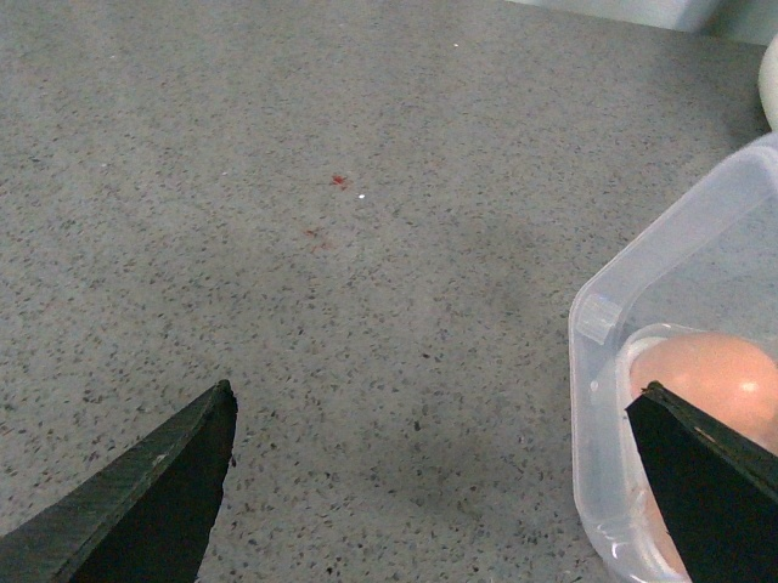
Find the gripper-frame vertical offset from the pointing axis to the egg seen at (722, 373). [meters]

You'd move 0.027 meters down.

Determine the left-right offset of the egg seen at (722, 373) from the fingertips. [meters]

0.097 meters right, approximately.

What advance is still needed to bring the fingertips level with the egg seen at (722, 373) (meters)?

0.042 meters from the fingertips.

